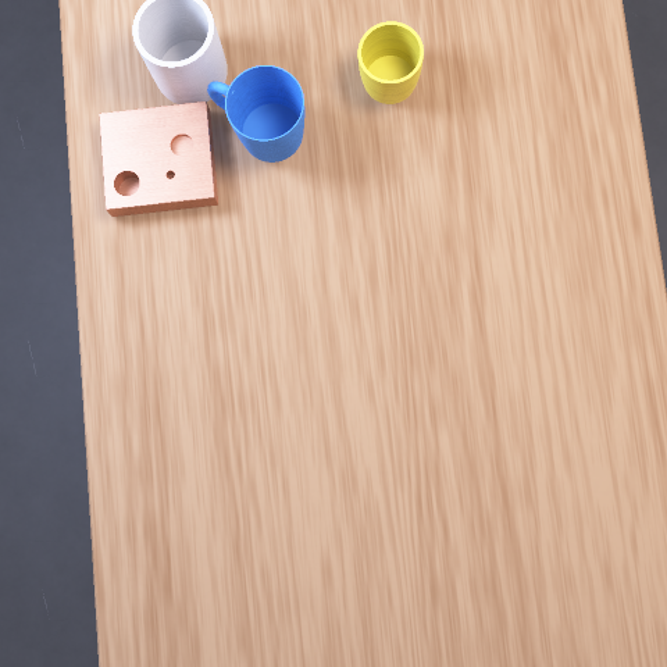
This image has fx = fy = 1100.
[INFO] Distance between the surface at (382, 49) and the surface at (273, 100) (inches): 5
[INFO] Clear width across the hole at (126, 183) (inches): 1
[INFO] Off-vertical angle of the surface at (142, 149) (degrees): 90
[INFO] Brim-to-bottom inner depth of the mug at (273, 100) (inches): 3
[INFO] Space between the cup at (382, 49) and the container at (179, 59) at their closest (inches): 5
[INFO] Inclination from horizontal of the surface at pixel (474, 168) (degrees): 0
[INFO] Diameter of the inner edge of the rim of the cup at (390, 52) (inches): 2
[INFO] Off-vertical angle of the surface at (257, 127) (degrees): 90
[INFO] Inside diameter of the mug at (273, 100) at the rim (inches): 3
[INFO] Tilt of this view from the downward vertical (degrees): 10
